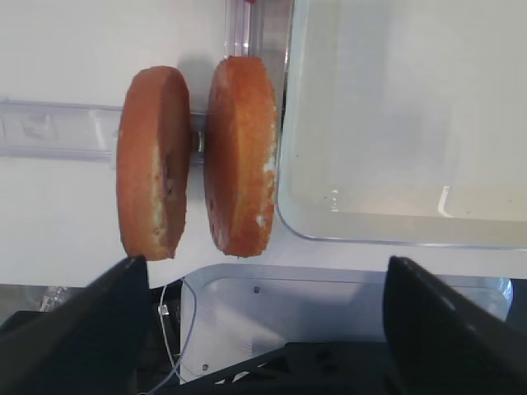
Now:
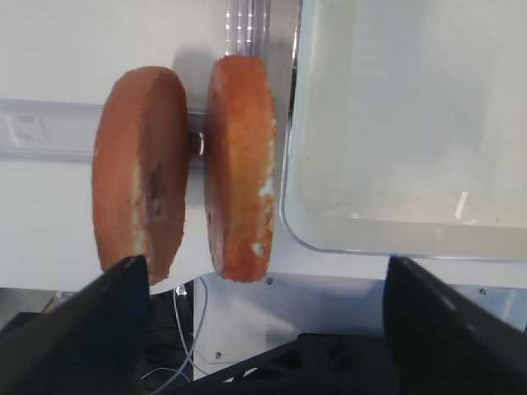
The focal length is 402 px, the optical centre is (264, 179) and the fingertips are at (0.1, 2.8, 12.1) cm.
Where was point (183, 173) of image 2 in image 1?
[185, 166]
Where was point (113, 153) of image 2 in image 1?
[136, 134]
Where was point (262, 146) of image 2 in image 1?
[265, 127]
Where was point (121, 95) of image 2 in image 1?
[141, 86]
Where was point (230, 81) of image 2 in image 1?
[236, 75]
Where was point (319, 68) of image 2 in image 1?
[308, 72]
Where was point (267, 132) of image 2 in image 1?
[269, 116]
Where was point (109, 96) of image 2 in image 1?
[130, 87]
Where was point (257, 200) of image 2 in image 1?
[261, 175]
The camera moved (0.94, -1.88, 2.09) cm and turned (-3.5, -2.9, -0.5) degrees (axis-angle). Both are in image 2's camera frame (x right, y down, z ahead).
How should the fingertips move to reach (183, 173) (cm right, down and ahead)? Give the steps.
In image 1: (185, 166)
Lens distortion: small
Without the rotation = (185, 166) rotated by (3.5, 2.9, 0.5) degrees = (206, 141)
Shift in y = 141 - 173 = -32 px
Pixels from centre = 141 - 179 = -38 px
Depth = (focal length * move down - pixels from centre * move ahead) / shift = (402 * (-1.88) - (-38) * 2.09) / (-32) = (-755.76 - (-79.42)) / (-32) = -676.34 / (-32) = 21.1 cm
Right of the camera = (x - centre x) * depth / focal length = (183 - 264) * 21.1 / 402 = -4.3 cm
Down from the camera = (y - centre y) * depth / focal length = (173 - 179) * 21.1 / 402 = -0.3 cm
Offset = (right, down, depth) - fingertips = (-4.3, -0.3, 21.1) - (0.1, 2.8, 12.1) = (-4.4, -3.1, 9.0) cm
Would closing now pinch that exact spot? no
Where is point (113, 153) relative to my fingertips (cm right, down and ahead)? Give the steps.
In image 1: (136, 134)
Lens distortion: small
Without the rotation = (136, 134) rotated by (3.5, 2.9, 0.5) degrees = (158, 109)
Shift in x = 158 - 113 = 45 px
Pixels from centre = 158 - 264 = -106 px
Depth = (focal length * move right - pixels from centre * move ahead) / shift = (402 * 0.94 - (-106) * 2.09) / 45 = (377.88 - (-221.54)) / 45 = 599.42 / 45 = 13.3 cm
Right of the camera = (x - centre x) * depth / focal length = (113 - 264) * 13.3 / 402 = -5.0 cm
Down from the camera = (y - centre y) * depth / focal length = (153 - 179) * 13.3 / 402 = -0.9 cm
Offset = (right, down, depth) - fingertips = (-5.0, -0.9, 13.3) - (0.1, 2.8, 12.1) = (-5.1, -3.7, 1.2) cm
Would closing now pinch that exact spot? no
